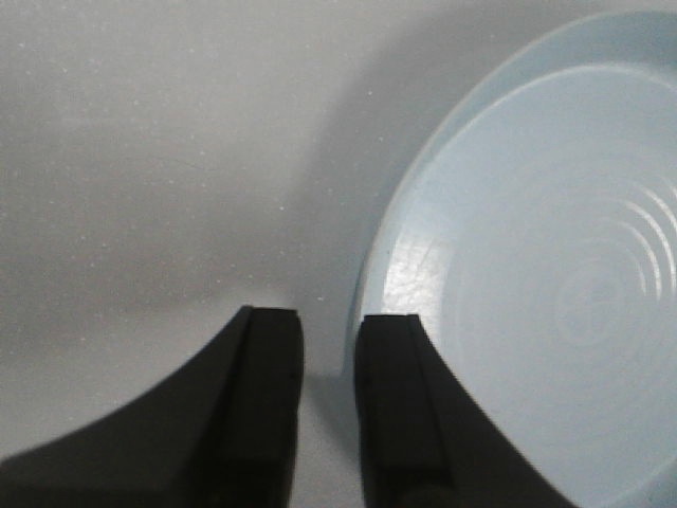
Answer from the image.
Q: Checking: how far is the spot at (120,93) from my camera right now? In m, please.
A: 0.130 m or so.
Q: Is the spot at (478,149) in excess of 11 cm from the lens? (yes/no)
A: yes
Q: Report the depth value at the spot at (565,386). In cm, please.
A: That's 17.6 cm.
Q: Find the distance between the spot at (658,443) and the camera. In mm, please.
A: The depth is 192 mm.
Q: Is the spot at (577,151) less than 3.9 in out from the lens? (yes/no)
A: no
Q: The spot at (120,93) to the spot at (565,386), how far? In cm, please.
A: 16.3 cm
